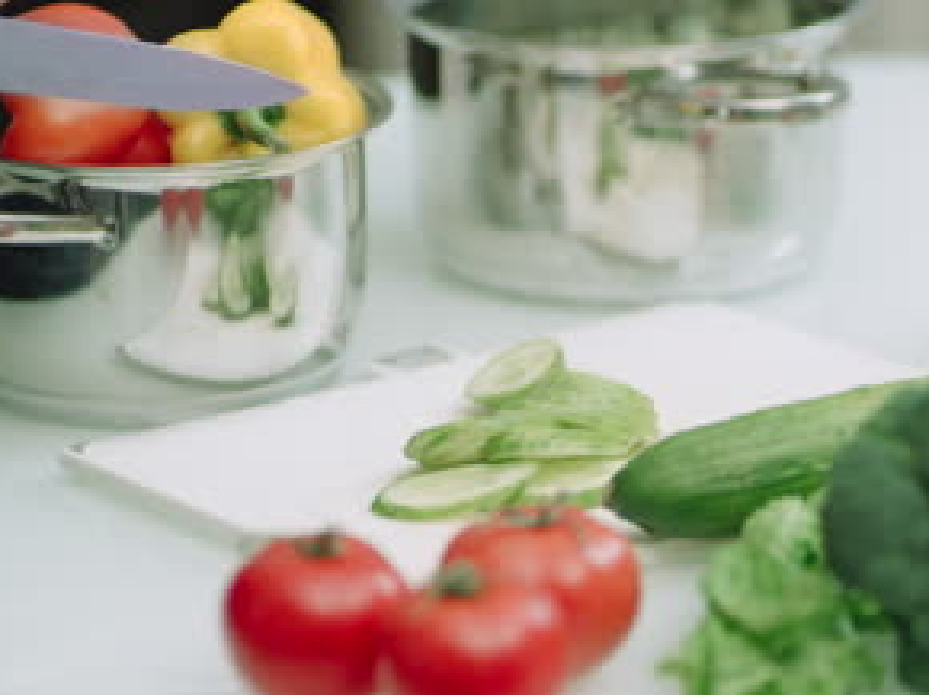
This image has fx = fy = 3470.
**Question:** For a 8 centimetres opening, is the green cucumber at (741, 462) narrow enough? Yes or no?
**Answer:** Yes

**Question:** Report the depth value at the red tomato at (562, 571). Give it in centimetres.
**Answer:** Approximately 128.9 centimetres.

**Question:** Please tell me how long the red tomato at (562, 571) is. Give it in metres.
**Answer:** Around 0.069 metres, longest side.

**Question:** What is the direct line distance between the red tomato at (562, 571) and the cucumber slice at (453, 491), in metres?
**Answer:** I get 0.193 metres.

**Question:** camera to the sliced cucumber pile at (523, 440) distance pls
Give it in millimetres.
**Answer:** The sliced cucumber pile at (523, 440) sits about 1498 millimetres away.

